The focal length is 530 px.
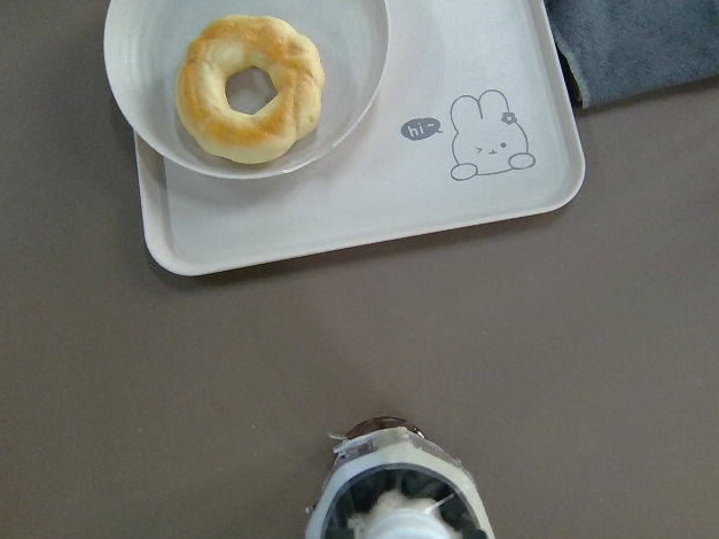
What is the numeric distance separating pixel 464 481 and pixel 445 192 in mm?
208

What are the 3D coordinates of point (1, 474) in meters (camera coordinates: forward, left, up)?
(0.356, 0.241, -0.138)

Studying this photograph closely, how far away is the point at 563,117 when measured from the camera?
0.371m

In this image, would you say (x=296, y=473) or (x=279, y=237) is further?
(x=279, y=237)

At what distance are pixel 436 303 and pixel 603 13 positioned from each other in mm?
242

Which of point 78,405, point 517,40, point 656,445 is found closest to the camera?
point 656,445

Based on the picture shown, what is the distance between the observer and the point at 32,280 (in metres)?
0.378

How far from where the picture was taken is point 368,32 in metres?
0.378

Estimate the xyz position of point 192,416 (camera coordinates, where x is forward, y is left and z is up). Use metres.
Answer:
(0.357, 0.112, -0.099)

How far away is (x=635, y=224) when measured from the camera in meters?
0.363

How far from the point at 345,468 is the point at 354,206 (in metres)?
0.197

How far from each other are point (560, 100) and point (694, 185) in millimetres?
109

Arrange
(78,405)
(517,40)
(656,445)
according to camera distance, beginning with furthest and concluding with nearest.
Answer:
(517,40) → (78,405) → (656,445)

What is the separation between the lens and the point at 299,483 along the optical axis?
34.6 centimetres

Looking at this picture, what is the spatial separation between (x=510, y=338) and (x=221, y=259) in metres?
0.205

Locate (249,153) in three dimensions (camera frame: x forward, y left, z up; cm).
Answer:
(35.8, 7.4, 7.9)

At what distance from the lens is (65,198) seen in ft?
1.268

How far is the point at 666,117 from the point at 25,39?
19.03 inches

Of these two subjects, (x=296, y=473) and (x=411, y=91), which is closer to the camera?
(x=296, y=473)

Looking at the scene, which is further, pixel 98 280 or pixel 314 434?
pixel 98 280

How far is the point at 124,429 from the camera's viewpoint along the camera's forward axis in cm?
35.8

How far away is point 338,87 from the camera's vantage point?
1.252ft

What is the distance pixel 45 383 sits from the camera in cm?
36.5
